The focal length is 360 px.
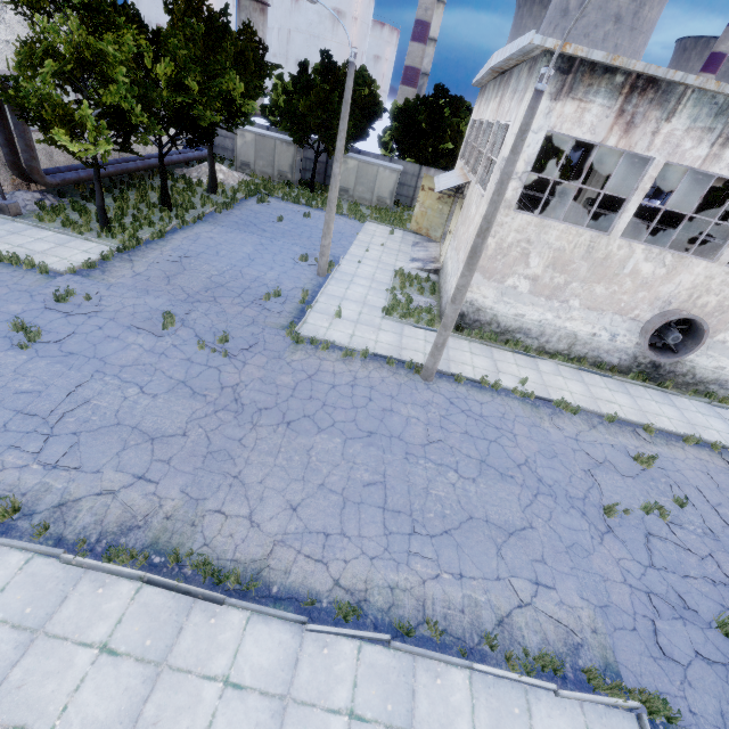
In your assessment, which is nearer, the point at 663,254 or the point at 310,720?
the point at 310,720

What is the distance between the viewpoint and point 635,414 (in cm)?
1427

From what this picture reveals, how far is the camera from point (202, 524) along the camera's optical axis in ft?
24.6

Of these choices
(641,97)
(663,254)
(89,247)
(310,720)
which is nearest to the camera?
(310,720)

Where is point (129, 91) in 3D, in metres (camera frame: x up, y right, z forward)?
(11.43, -9.85, 15.27)

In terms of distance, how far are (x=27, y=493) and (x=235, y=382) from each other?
5128mm

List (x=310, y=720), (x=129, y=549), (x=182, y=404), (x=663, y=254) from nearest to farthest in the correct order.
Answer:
(x=310, y=720)
(x=129, y=549)
(x=182, y=404)
(x=663, y=254)

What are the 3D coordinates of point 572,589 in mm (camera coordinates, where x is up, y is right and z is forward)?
(-4957, 4580, 8031)

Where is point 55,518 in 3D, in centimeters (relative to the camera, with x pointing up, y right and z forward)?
(-297, -595, 702)

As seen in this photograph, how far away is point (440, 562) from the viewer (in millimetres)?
7906

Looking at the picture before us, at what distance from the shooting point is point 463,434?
1129cm

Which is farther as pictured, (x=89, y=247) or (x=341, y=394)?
(x=89, y=247)

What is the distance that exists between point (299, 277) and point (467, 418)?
35.1 ft

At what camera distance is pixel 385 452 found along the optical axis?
1005 cm

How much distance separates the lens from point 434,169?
110 ft

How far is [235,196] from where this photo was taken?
2522 cm

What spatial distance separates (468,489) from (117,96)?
19114 mm

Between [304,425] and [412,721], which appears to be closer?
[412,721]

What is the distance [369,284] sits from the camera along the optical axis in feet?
62.2

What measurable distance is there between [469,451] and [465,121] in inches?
1321

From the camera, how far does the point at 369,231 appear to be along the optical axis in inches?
1040

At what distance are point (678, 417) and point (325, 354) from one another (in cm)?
1441

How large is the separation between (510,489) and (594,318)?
9667mm
